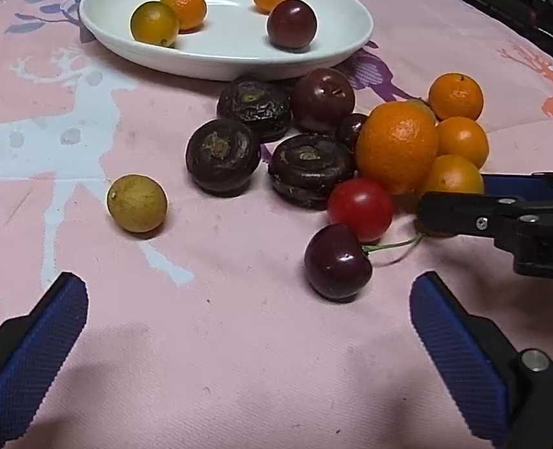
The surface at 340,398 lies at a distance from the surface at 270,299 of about five centimetres.
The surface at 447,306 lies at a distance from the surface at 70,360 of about thirteen centimetres.
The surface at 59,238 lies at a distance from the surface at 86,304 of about seven centimetres.
